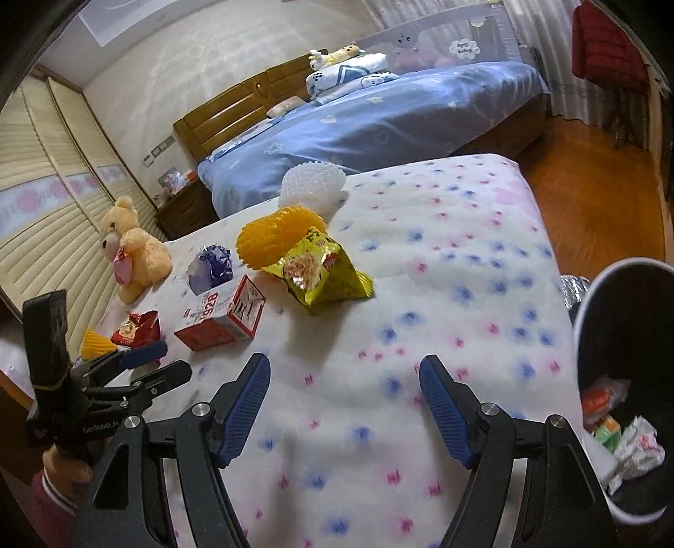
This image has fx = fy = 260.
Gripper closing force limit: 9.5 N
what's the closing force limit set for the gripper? The gripper's closing force limit is 9.5 N.
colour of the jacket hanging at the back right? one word Red
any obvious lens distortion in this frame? Yes, it has a wide-angle fisheye look with a tilted view and dark corners.
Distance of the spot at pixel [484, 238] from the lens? 0.165 metres
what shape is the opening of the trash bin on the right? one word Round
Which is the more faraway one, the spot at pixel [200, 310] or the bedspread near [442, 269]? the spot at pixel [200, 310]
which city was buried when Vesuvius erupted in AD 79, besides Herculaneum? Pompeii was buried in that eruption.
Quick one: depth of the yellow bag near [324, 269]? 0.156 metres
